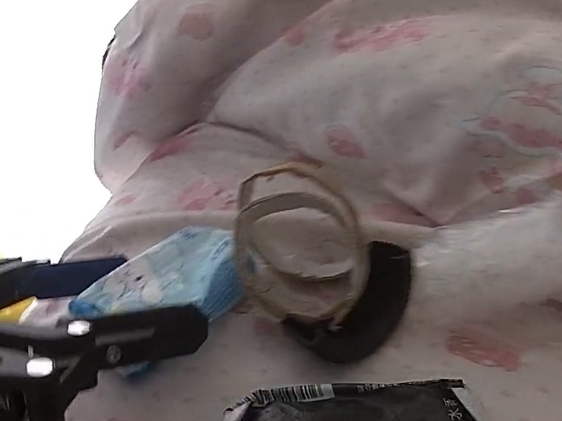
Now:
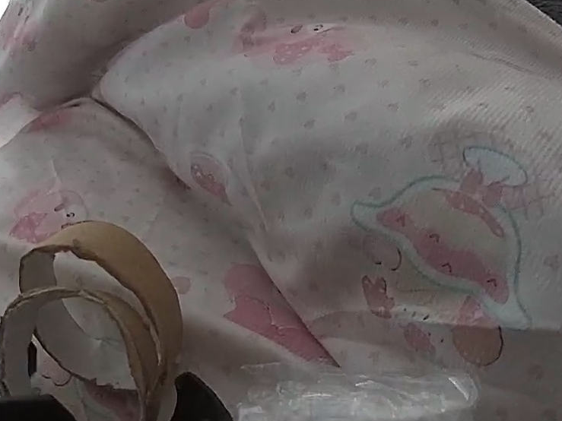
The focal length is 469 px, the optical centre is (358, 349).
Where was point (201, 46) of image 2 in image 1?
[305, 57]
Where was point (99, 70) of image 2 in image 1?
[207, 100]
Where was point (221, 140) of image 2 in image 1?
[349, 112]
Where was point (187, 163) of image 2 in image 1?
[321, 139]
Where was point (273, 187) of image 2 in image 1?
[400, 131]
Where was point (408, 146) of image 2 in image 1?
[486, 78]
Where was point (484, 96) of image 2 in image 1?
[525, 39]
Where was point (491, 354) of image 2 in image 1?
out of view
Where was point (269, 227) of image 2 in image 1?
[402, 161]
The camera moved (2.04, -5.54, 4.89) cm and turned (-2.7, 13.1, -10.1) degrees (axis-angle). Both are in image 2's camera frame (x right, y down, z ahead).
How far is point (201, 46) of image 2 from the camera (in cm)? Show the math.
In image 1: (305, 57)
Lens distortion: too large to triangulate
Depth by eye: about 17.8 cm
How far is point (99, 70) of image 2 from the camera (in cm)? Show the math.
In image 1: (207, 100)
Lens distortion: too large to triangulate
Depth by eye: about 22.9 cm
